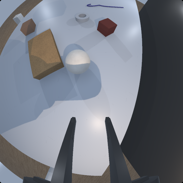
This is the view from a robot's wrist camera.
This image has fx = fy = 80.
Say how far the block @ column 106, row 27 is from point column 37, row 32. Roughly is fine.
28 centimetres

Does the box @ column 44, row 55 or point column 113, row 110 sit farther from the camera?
Point column 113, row 110

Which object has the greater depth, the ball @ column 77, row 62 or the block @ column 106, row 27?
The block

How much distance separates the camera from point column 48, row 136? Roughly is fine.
21 centimetres

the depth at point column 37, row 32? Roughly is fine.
22 centimetres

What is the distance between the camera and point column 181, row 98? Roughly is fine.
19 centimetres

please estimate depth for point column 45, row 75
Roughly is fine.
21 centimetres

